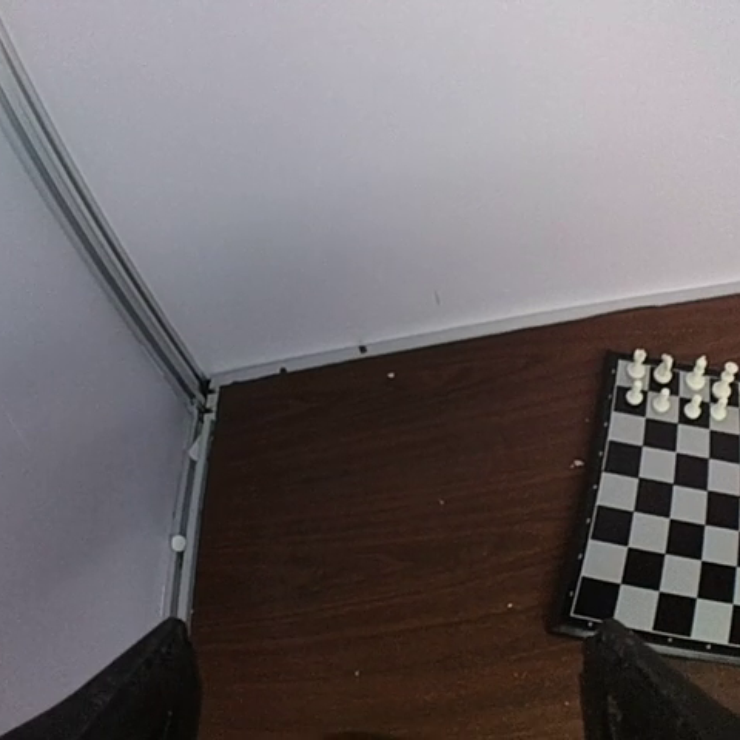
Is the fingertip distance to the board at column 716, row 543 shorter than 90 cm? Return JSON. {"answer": true}
